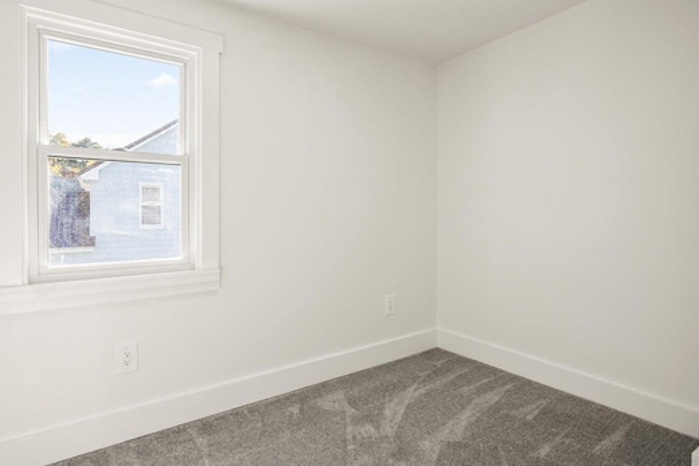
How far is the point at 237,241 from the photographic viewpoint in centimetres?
247

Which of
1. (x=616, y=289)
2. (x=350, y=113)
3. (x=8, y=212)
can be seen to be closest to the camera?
(x=8, y=212)

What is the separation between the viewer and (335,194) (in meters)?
2.87

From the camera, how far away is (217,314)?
2410 mm

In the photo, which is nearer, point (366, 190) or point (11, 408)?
point (11, 408)

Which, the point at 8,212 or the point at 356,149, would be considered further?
the point at 356,149

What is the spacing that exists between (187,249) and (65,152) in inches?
29.4

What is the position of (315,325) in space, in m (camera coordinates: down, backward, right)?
(0.61, -2.82, -0.23)

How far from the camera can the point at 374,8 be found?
2.44 m

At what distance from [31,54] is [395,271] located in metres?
2.50

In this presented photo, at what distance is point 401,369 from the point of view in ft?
9.86

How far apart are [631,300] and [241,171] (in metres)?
2.28

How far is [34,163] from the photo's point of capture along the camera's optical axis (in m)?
1.88

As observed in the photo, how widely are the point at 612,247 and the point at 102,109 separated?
2816mm

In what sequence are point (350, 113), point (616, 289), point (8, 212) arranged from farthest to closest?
point (350, 113) → point (616, 289) → point (8, 212)

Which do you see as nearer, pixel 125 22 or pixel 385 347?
pixel 125 22

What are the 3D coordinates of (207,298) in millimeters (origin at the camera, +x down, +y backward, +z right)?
(366, -2374, -794)

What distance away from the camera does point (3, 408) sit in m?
1.84

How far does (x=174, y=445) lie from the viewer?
2067mm

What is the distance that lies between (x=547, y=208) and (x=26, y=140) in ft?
9.30

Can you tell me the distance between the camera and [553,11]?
2.53 meters

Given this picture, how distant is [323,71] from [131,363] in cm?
205

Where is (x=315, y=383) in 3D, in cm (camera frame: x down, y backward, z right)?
(97, -278, -22)
